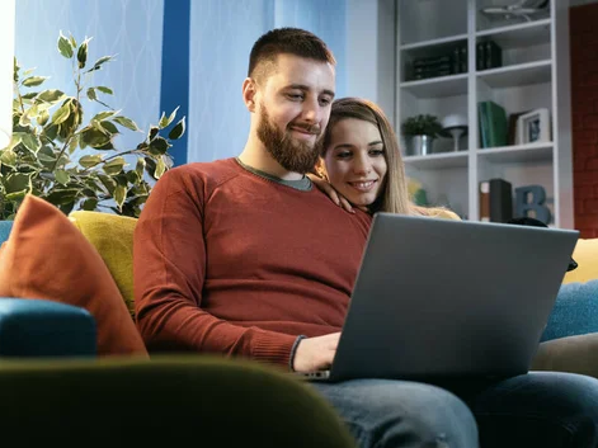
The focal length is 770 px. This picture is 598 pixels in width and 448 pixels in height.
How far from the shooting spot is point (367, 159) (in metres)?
1.75

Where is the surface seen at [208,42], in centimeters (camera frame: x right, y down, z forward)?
(-37, -75, 320)

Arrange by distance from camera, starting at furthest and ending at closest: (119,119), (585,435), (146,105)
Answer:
1. (146,105)
2. (119,119)
3. (585,435)

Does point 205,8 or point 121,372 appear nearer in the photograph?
point 121,372

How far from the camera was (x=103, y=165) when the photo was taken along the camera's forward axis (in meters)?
2.10

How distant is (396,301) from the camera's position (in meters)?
0.94

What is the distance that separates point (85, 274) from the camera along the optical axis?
3.77 ft

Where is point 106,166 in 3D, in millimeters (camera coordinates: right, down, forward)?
(-509, -151, 2060)

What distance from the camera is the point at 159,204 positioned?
141 centimetres

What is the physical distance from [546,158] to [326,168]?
119 inches

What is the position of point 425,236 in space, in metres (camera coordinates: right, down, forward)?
(0.15, 0.02, 0.93)

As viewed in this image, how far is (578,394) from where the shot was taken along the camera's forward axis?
1.11 metres

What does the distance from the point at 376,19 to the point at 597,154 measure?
4.91 feet

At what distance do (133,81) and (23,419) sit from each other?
2482mm

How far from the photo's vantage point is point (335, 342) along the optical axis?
3.60 feet

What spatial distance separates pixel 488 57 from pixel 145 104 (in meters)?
2.40

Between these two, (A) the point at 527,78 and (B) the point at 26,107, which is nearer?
(B) the point at 26,107

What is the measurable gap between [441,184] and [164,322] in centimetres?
376

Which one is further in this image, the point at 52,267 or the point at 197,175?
the point at 197,175

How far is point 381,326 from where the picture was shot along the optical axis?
95cm

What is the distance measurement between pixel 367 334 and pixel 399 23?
13.4 feet

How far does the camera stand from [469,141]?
14.6 feet

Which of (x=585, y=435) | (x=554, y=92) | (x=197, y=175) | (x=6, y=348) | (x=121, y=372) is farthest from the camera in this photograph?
(x=554, y=92)
